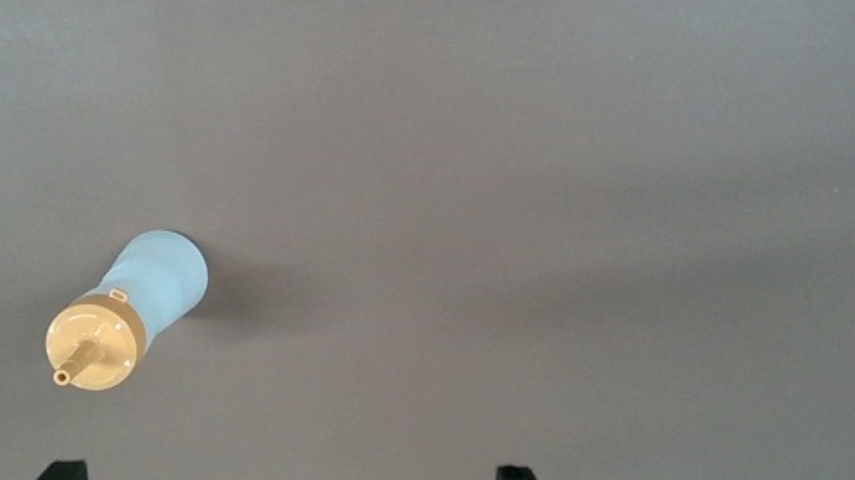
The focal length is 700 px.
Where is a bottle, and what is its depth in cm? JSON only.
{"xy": [101, 334], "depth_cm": 39.4}
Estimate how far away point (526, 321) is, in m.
0.56
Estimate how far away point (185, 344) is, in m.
0.57
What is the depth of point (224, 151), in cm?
53.1
